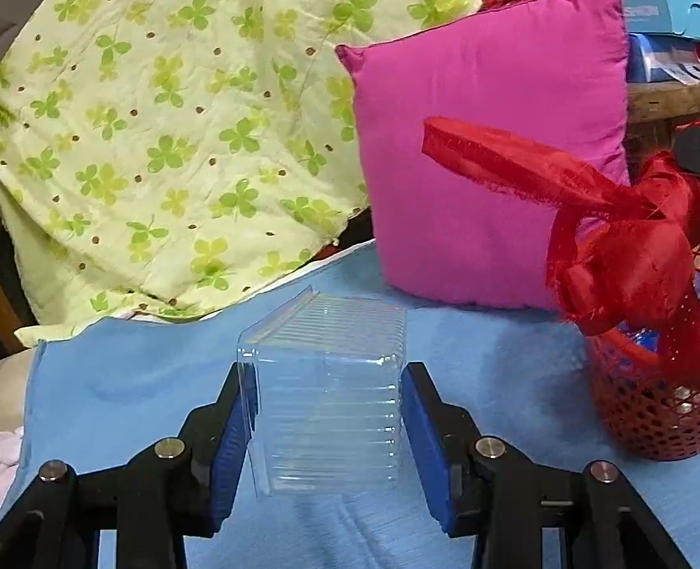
Depth to the green clover quilt near [195, 117], please. Give it in centimetres. Answer in JSON.
Answer:
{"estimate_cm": 90.6}
Estimate the distance from the camera to the red ribbon near [624, 241]. Give it in centimetres. Answer in JSON.
Answer:
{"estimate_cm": 11.5}
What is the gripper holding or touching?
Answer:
It is holding a clear plastic container with ridged sides.
what depth is the pink pillow near [465, 79] at
Give it in centimetres. Answer in JSON.
Answer:
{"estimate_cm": 38.2}
Between the pink pillow near [465, 79] and the red ribbon near [624, 241], what's the distance in centimetres? Answer in JSON.
Answer:
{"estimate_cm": 34.0}
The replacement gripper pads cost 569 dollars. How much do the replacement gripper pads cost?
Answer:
569 dollars
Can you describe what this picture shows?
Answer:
A two-fingered black and blue gripper holds a clear ridged plastic container over a blue cloth, with a bright pink cushion, a clover-patterned fabric and a red basket with a red bow behind it.
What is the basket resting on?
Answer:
A blue cloth
